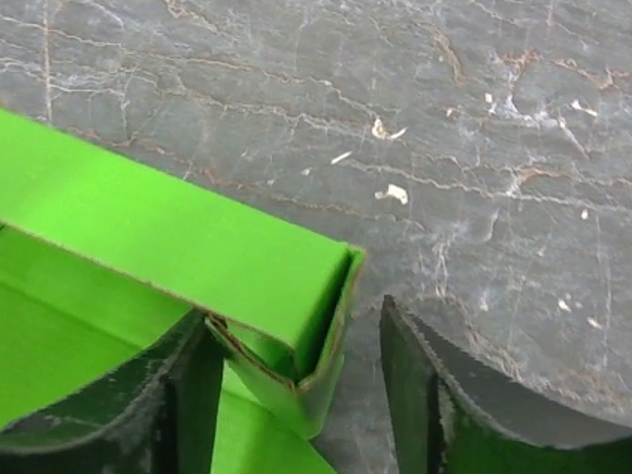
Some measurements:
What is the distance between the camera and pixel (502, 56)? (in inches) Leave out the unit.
8.6

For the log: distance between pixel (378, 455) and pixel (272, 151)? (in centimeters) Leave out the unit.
10.5

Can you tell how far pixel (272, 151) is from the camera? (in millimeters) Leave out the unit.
204

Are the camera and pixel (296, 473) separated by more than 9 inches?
no

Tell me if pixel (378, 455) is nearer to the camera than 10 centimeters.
no

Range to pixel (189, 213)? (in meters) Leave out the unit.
0.110

